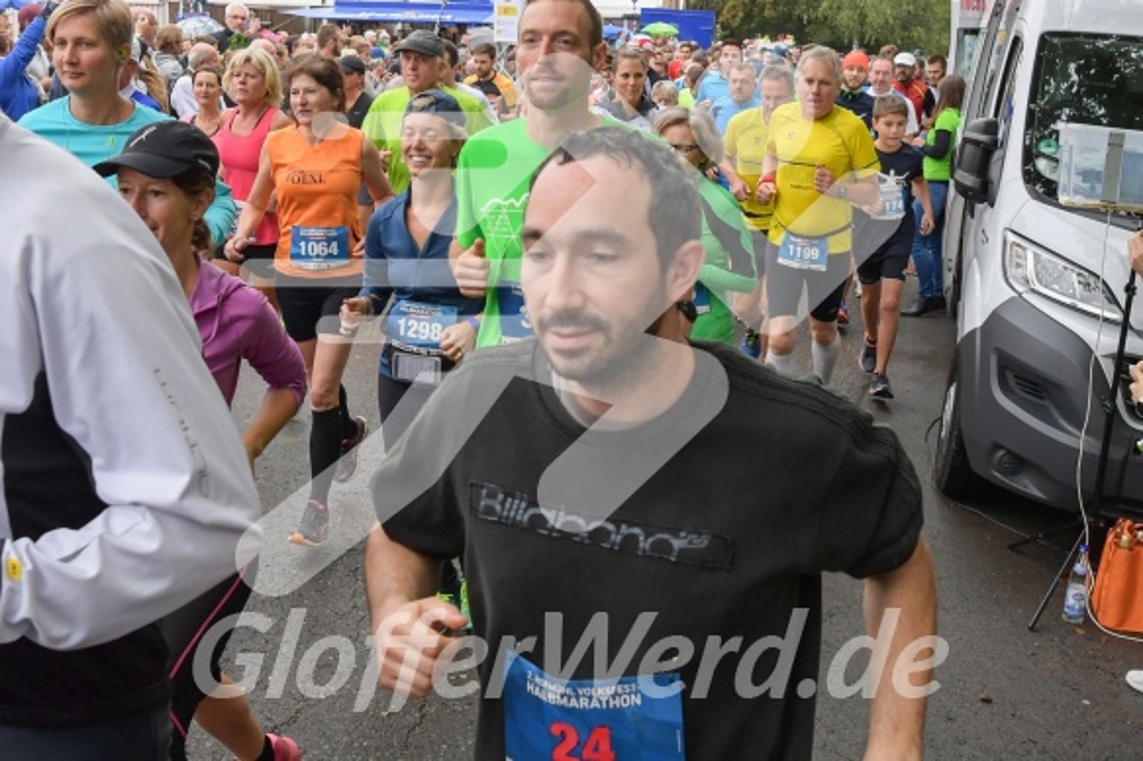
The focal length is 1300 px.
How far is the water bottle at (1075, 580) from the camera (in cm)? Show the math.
Edge pixels: (1083, 545), (1072, 624)
True size ≈ 29.9 cm
Size in pixels = √((1083 - 1072)² + (624 - 545)²) = 80 px
Distance = focal length × true size / size in pixels = 1300 × 29.9 / 80 = 485.9 cm
